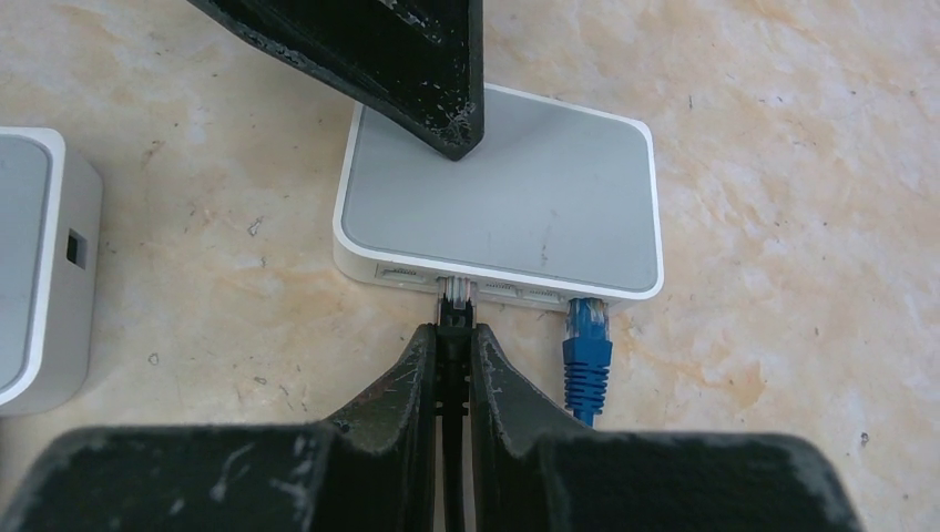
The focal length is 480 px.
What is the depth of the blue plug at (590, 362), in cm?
13.6
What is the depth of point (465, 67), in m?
0.119
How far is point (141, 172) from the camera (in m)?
0.144
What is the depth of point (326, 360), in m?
0.143
